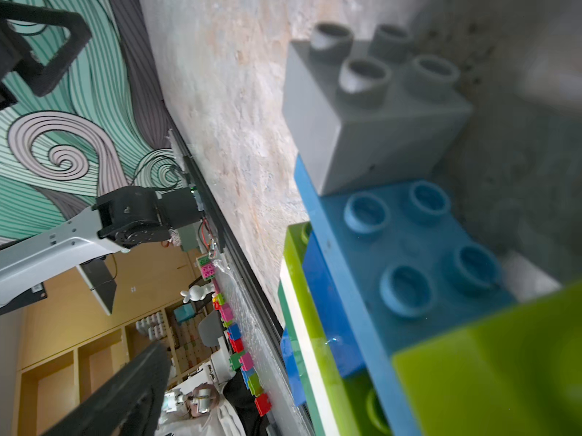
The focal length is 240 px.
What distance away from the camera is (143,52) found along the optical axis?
523 millimetres

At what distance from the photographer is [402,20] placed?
66mm

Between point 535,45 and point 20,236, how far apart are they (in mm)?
985

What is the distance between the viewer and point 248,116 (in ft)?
0.565

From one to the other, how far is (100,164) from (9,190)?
7.65 inches

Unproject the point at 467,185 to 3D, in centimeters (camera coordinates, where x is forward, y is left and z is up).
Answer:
(6.5, -4.7, 0.8)

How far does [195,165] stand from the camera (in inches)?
17.85

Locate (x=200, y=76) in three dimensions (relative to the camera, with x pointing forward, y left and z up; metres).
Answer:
(0.248, 0.093, 0.135)

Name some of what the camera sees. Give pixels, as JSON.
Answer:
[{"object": "banded studded-brick carrot", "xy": [331, 313]}, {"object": "blurred lime green brick", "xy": [516, 362]}, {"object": "grey square plastic brick", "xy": [365, 124]}]

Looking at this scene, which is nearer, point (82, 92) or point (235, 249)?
point (235, 249)

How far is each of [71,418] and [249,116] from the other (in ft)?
0.525

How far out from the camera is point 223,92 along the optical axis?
20.1cm

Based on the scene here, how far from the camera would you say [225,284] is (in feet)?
1.841

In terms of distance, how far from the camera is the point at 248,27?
13.6cm

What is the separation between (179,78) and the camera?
1.108 ft

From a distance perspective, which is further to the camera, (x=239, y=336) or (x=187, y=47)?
(x=239, y=336)

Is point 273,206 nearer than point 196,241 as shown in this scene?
Yes

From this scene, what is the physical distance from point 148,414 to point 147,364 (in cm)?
1.6
